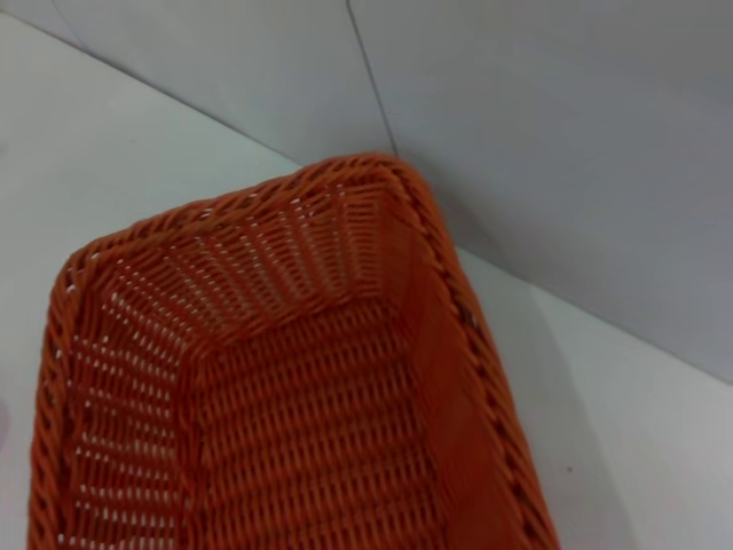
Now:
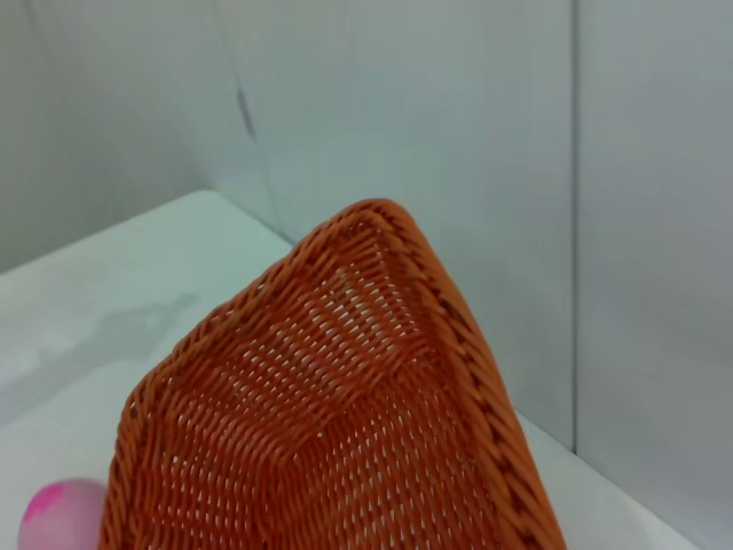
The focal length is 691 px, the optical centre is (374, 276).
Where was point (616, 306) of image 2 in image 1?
[394, 59]
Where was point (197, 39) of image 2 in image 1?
out of view
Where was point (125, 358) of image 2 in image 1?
out of view
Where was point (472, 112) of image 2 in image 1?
out of view
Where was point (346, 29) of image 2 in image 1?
out of view
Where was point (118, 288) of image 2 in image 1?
out of view
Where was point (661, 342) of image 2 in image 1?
[446, 89]
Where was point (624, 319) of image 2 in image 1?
[406, 72]
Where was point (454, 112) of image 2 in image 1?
out of view
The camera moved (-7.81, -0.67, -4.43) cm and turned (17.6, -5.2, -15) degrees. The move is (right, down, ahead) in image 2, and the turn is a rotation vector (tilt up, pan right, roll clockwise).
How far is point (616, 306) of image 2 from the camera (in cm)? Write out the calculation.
Same point in image 1: (394, 59)
Lens distortion: small
Without the rotation = (394, 59) rotated by (-17.6, 5.2, 15) degrees = (481, 295)
Shift in x = 481 - 616 = -135 px
Pixels from centre = 481 - 374 = 107 px
Depth = (focal length × move right - pixels from centre × move ahead) / shift = (691 × (-7.81) - 107 × (-4.43)) / (-135) = (-5396.71 - (-474.01)) / (-135) = -4922.7 / (-135) = 36.5 cm
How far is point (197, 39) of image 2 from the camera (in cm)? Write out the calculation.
Same point in image 1: out of view, so can't triangulate
Estimated depth ≈ 64.6 cm
